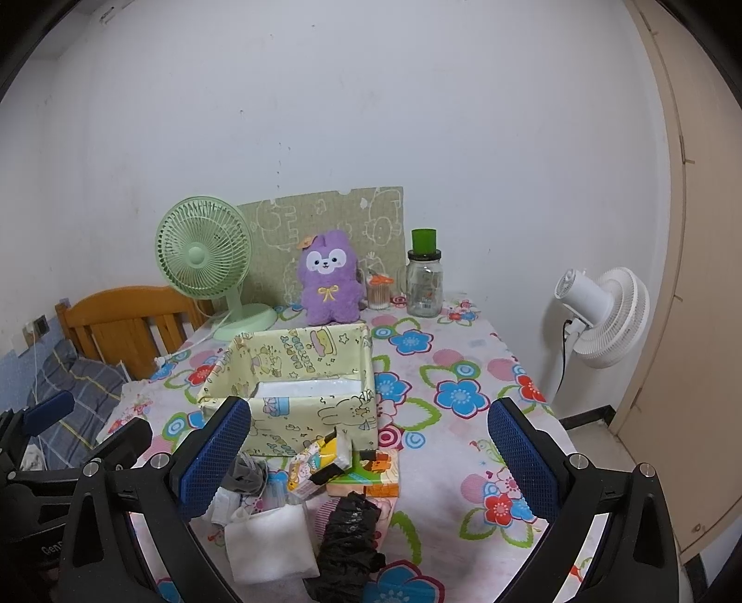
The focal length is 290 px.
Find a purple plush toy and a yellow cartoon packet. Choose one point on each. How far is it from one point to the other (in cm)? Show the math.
Purple plush toy: at (330, 278), depth ≈ 60.9 cm
Yellow cartoon packet: at (315, 464), depth ≈ 24.2 cm
Gap across the image ≈ 22.6 cm
Depth gap = 60.9 − 24.2 = 36.7 cm
Distance = √(gap across the image² + depth gap²) = √(22.6² + 36.7²) = 43.1 cm
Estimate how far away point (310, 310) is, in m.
0.617
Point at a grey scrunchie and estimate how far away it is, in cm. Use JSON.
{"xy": [244, 472], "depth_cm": 24.9}
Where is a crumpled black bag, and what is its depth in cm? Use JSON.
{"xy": [345, 543], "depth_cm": 18.2}
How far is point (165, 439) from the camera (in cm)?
31.9
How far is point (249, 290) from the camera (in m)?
0.742
